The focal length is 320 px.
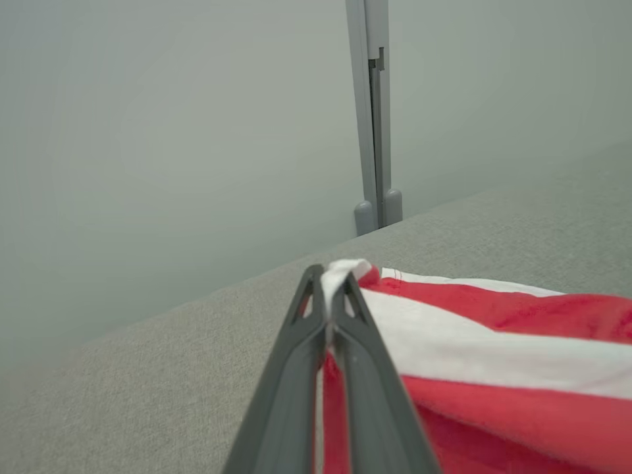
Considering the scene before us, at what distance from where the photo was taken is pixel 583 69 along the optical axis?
617 millimetres

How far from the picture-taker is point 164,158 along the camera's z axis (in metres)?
0.460

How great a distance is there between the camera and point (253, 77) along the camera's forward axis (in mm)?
440

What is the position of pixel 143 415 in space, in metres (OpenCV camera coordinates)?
(-0.122, 0.126, 0.235)

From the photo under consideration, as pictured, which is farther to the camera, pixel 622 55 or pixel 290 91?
pixel 622 55

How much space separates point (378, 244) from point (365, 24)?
33.3cm

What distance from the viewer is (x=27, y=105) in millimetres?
376

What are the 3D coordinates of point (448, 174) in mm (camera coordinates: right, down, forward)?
(277, -131, 664)

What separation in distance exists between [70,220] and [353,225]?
45.2cm

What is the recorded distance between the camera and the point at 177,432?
22.0 centimetres

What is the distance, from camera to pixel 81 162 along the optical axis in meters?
0.428

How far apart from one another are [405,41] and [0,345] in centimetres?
79.8

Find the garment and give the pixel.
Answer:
(507, 355)

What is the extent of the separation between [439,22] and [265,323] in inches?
20.11

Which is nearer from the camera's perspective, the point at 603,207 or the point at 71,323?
the point at 603,207

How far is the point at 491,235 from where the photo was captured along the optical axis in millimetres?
319

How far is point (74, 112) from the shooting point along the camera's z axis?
1.299 ft
